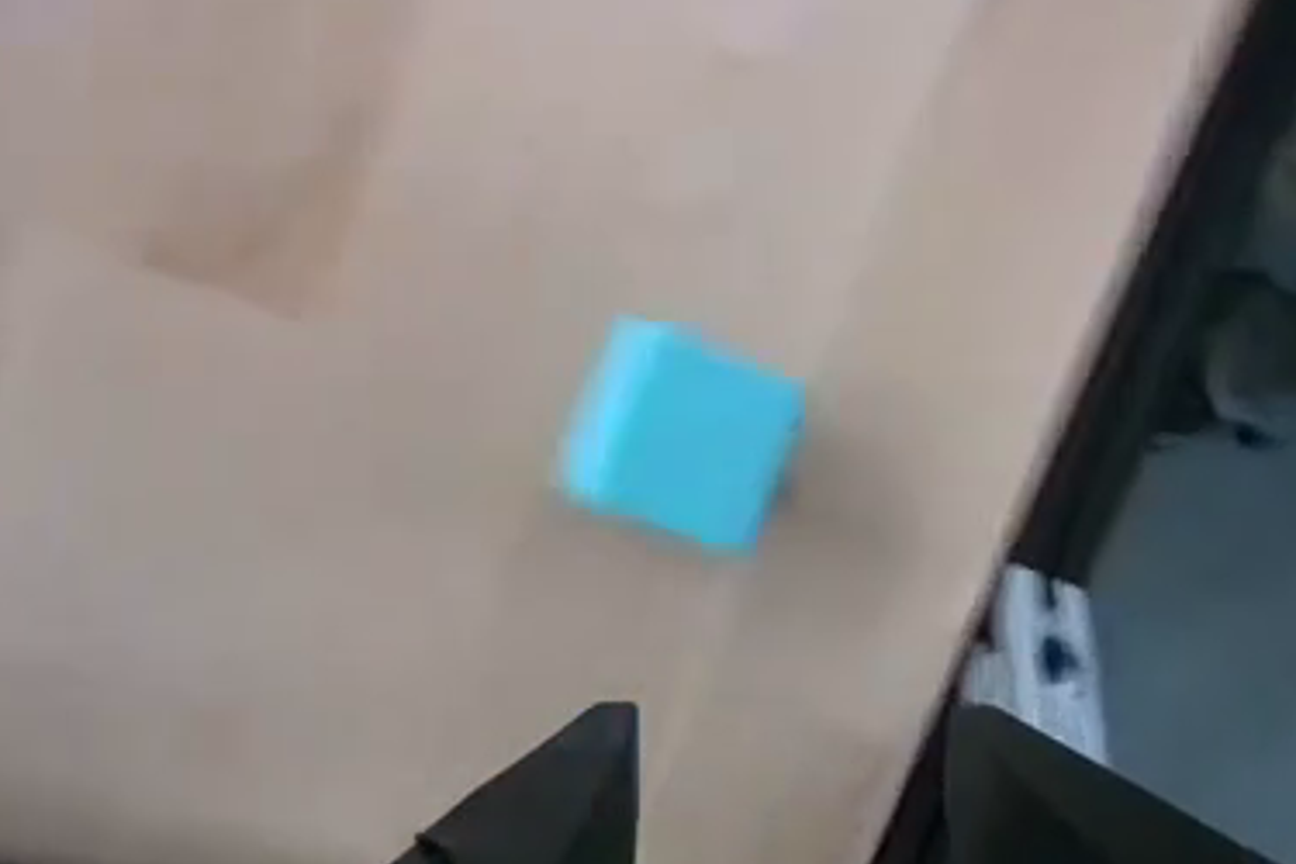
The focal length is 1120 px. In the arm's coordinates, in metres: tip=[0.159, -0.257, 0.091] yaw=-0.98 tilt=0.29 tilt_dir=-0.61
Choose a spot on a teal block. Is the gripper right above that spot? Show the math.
Teal block: at (682, 433)
Where the gripper would land: (609, 528)
Offset right in the image ≈ 0.010 m
Offset up in the image ≈ 0.020 m
Image right, in the arm's axes = (cos(yaw), sin(yaw)) = (cos(-0.98), sin(-0.98)) = (0.557, -0.830)
Image up, in the arm's axes = (-sin(yaw), cos(yaw)) = (0.830, 0.557)
Move = offset right * image right + offset up * image up = 0.010 * (0.557, -0.830) + 0.020 * (0.830, 0.557) = (0.022, 0.003) m
Target = tip + move = (0.159, -0.257) + (0.022, 0.003) = (0.181, -0.254) m
Length of the move = sqrt(0.022^2 + 0.003^2) = 0.022 m
Lined up (within 0.02 m)? 0.022 >= 0.02, so no
